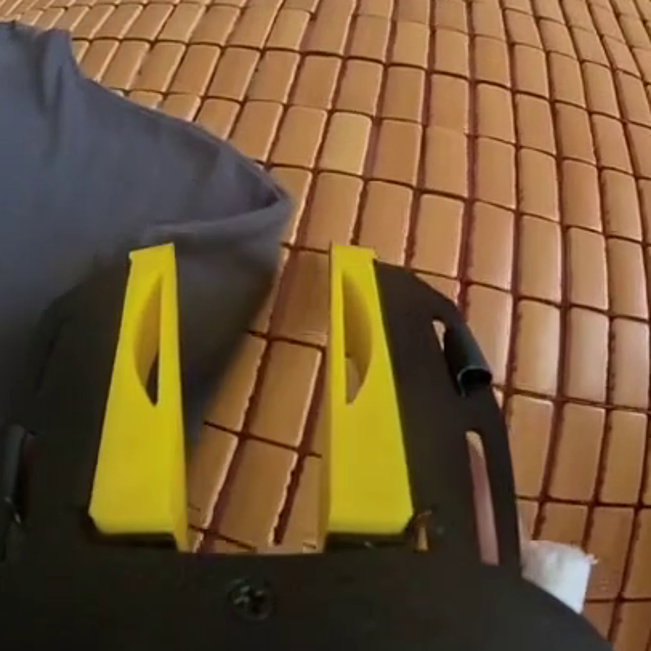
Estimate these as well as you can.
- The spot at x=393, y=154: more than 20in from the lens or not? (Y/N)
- N
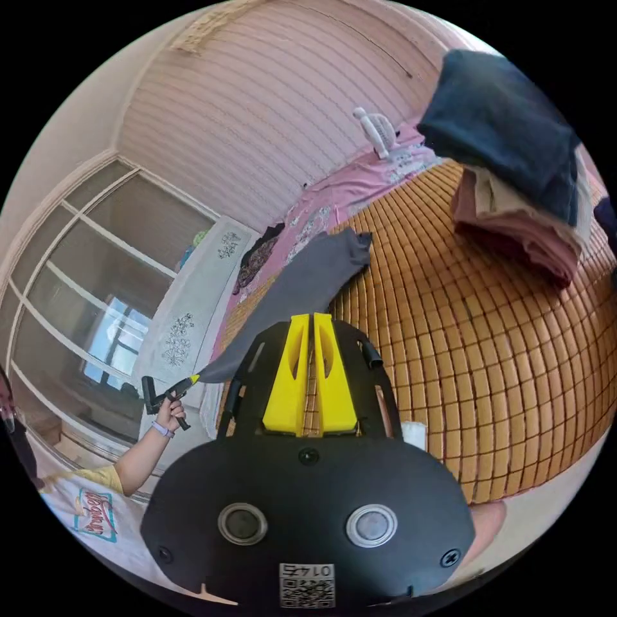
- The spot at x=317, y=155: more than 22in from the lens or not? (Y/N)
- Y
